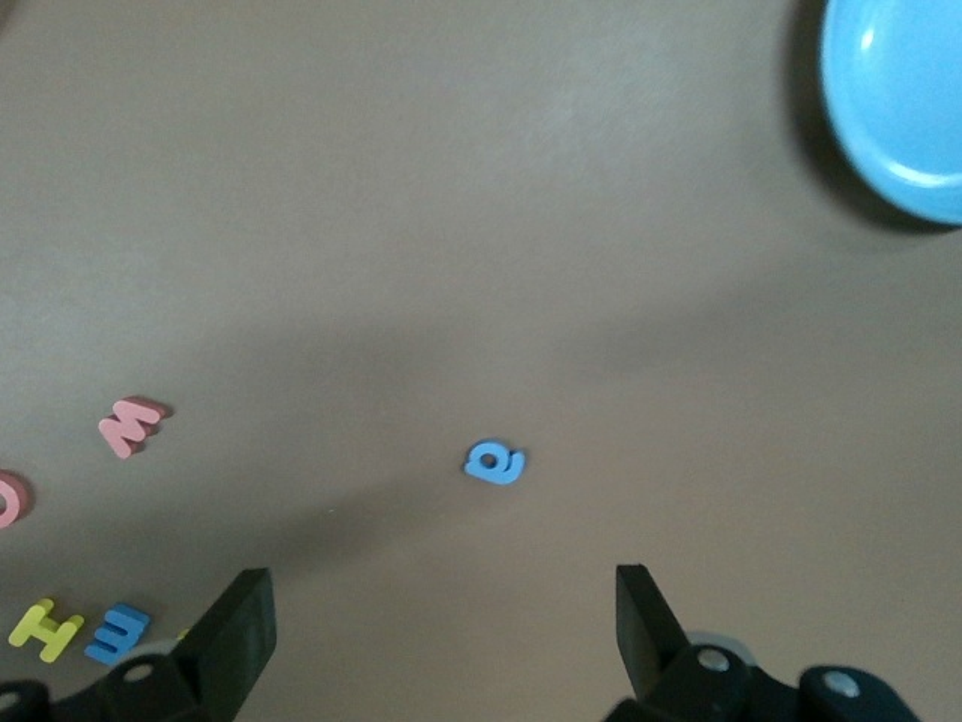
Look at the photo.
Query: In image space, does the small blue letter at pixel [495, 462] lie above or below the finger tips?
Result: Above
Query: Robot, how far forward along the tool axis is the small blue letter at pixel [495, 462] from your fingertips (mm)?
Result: 191 mm
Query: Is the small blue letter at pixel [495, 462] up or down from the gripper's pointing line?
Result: Down
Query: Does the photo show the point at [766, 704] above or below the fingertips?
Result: Below
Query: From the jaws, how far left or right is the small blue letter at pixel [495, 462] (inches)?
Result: Right 0.8 in
